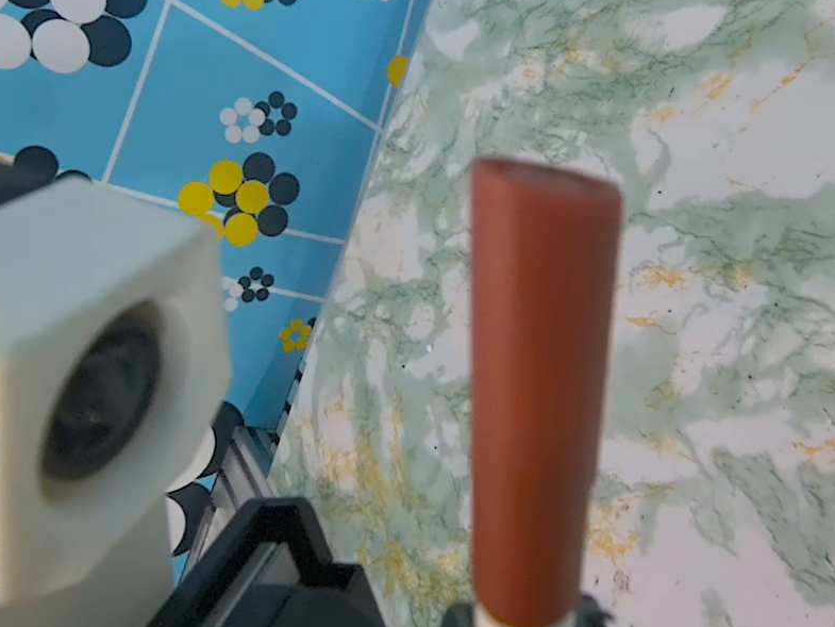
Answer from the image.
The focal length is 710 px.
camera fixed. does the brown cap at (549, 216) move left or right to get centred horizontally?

left

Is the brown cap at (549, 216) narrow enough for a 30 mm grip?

yes

